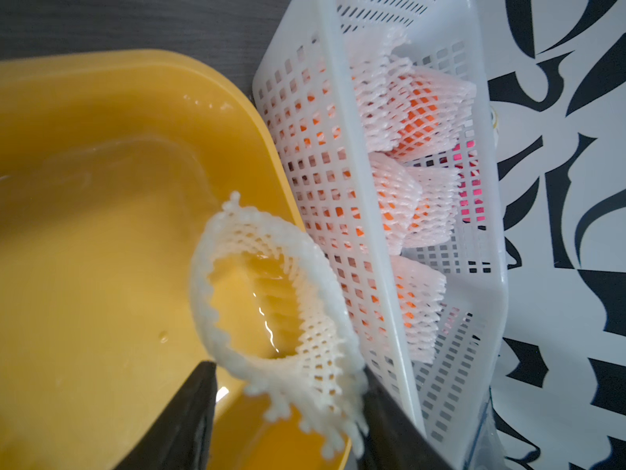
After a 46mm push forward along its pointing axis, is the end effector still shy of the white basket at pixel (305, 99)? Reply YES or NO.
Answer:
YES
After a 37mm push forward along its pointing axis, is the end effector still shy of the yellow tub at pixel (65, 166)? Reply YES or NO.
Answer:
YES
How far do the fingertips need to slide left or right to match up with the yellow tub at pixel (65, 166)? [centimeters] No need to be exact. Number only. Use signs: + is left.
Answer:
+10
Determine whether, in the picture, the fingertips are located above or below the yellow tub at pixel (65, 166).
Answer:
below
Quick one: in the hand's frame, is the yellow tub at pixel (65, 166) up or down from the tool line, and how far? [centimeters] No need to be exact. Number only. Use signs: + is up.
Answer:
+5
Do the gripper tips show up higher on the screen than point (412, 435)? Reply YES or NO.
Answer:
YES
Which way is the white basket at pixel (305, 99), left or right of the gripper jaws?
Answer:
right
